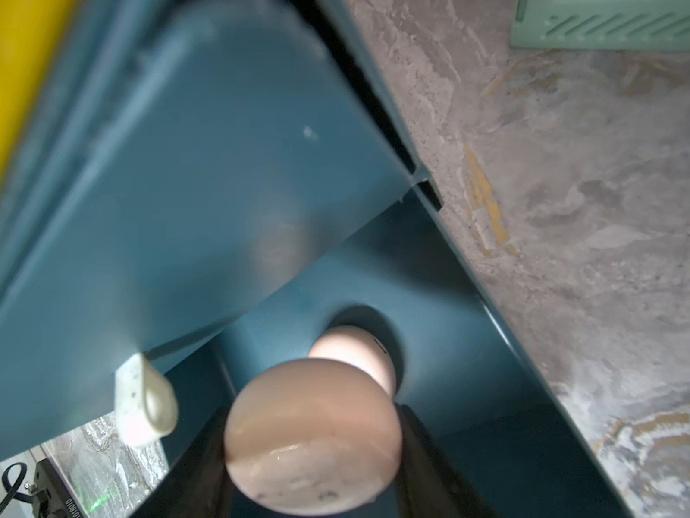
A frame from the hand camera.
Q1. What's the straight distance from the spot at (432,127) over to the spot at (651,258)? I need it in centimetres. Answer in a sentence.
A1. The 3D distance between the spot at (432,127) and the spot at (651,258) comes to 10.3 centimeters.

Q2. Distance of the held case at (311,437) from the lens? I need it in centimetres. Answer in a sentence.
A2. The held case at (311,437) lies at roughly 7.2 centimeters from the camera.

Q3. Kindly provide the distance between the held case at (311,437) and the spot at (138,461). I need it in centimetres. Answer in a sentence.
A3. The actual distance between the held case at (311,437) and the spot at (138,461) is close to 31.4 centimeters.

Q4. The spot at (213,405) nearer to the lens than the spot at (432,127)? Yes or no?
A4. no

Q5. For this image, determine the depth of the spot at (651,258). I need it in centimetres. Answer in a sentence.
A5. The range from the camera to the spot at (651,258) is 12.7 centimeters.

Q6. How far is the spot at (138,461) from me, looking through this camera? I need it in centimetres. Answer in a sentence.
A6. The photo places the spot at (138,461) at a depth of 26.8 centimeters.

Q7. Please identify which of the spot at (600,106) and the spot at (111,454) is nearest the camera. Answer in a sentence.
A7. Of the spot at (600,106) and the spot at (111,454), the one in front from the camera's view is the spot at (600,106).

